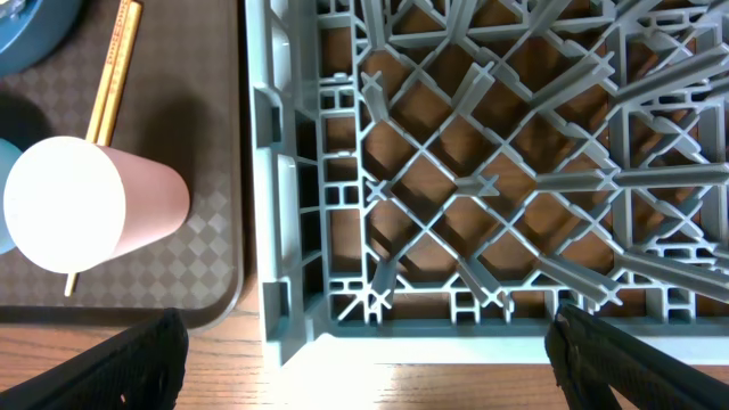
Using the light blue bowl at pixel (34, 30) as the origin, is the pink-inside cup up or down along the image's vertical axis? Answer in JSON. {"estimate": "down"}
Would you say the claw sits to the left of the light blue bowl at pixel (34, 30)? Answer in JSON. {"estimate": false}
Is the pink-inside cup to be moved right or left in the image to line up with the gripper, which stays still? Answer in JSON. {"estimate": "right"}
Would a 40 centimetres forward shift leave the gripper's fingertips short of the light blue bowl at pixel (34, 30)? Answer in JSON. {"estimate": false}
